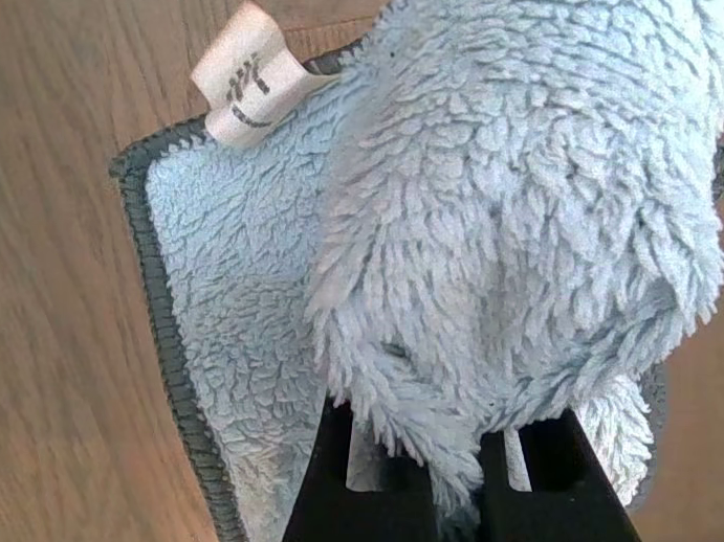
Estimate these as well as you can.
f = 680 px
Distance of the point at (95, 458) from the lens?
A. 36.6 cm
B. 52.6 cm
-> A
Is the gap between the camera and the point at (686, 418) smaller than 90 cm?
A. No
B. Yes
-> B
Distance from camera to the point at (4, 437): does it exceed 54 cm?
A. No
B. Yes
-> A
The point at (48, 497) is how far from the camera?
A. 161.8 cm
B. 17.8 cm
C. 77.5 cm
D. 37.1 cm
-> D
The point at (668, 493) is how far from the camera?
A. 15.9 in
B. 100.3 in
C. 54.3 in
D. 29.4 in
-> A
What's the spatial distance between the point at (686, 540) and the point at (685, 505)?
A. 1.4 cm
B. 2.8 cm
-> B
